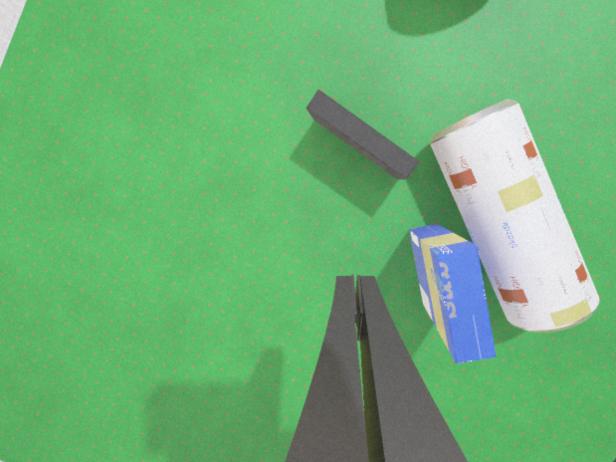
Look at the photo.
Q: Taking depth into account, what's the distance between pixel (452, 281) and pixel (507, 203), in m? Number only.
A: 0.062
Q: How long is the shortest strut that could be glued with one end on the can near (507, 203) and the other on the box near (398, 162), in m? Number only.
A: 0.014
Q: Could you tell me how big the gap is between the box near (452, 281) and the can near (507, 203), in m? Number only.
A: 0.013
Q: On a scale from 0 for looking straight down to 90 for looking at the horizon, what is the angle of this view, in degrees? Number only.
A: 11
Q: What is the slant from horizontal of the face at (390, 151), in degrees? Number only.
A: 0
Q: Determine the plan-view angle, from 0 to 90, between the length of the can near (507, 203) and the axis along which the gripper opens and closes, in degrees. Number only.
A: 64
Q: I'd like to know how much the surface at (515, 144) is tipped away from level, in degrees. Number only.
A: 19
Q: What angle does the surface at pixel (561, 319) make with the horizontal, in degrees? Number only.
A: 12
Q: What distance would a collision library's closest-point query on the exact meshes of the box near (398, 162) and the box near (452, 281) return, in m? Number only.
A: 0.036
